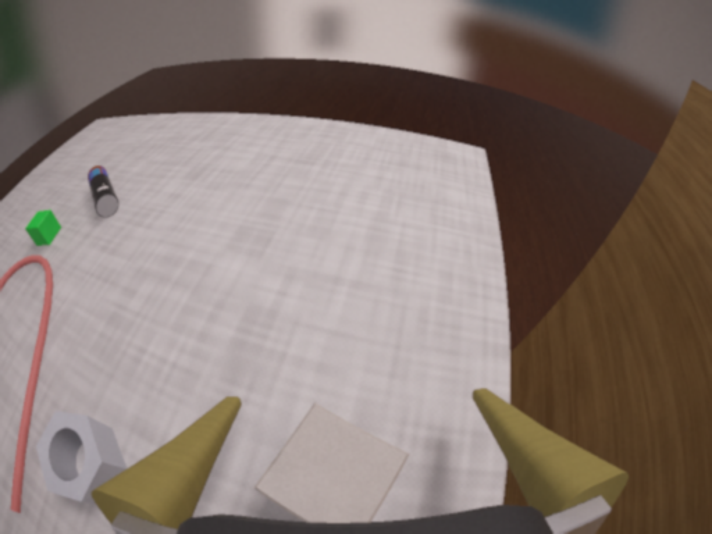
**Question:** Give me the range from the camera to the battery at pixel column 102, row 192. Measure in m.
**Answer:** About 0.187 m.

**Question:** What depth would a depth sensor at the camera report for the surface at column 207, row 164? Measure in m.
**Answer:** The depth is 0.246 m.

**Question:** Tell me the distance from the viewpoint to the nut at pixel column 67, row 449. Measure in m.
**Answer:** The depth is 0.086 m.

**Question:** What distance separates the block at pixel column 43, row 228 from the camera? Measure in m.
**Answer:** Looks like 0.167 m.

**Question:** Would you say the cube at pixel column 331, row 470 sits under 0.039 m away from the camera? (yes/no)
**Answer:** no

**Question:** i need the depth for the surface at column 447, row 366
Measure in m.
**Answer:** Depth: 0.142 m.

